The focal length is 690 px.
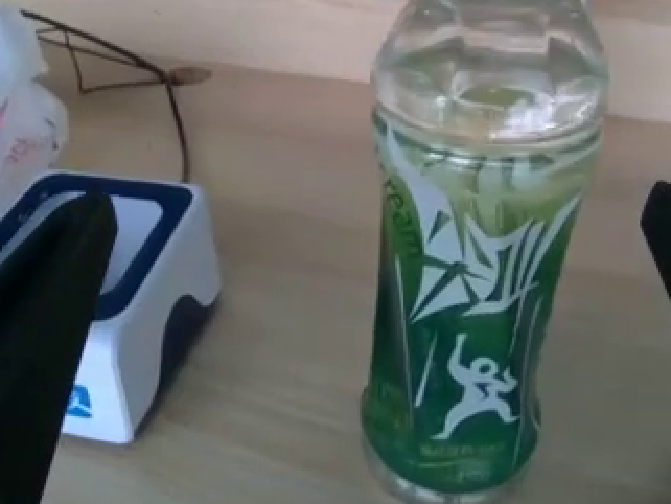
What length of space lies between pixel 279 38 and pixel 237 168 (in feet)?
0.575

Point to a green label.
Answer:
(479, 216)

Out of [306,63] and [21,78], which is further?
[306,63]

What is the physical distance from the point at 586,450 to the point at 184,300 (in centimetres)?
18.9

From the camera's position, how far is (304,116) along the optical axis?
0.574 metres

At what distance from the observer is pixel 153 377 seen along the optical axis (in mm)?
293

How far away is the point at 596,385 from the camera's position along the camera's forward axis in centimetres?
32.7

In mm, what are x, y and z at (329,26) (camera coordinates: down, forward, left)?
(-195, 590, 5)

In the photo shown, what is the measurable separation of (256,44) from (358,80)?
0.101 meters

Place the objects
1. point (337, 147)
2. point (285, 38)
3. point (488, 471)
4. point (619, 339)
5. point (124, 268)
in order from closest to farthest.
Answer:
point (488, 471), point (124, 268), point (619, 339), point (337, 147), point (285, 38)

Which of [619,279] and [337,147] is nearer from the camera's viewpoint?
[619,279]

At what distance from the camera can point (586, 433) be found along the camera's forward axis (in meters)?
0.304

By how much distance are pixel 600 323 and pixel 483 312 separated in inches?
7.39

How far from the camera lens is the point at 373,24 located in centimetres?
57.5

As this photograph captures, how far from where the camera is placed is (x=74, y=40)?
68.1 centimetres

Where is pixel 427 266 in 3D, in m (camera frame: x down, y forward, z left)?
(0.004, 0.198, -0.027)

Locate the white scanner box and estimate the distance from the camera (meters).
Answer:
(145, 333), 0.282 meters

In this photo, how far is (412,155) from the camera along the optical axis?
0.179 m

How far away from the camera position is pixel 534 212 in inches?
7.13
